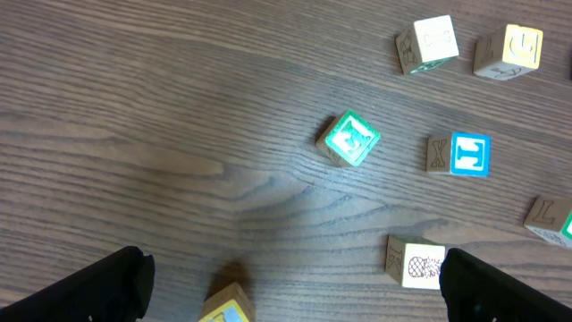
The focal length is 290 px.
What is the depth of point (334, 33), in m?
0.236
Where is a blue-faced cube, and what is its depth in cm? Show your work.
Position in the image: (458, 150)
Opposite edges: (457, 175), (460, 133)
Size in the image = sqrt((460 - 457)^2 + (175 - 133)^2) = 42 px
Real size: about 3.1 cm
Depth = focal length * real size / size in the image = 290 * 3.1 / 42 = 21.4 cm
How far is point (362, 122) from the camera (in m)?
0.202
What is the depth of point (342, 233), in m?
0.229
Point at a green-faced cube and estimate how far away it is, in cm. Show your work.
Position in the image: (346, 142)
Opposite edges: (330, 125), (366, 155)
Size in the image = sqrt((366 - 330)^2 + (155 - 125)^2) = 47 px
Real size: about 3.2 cm
Depth = focal length * real size / size in the image = 290 * 3.2 / 47 = 19.7 cm
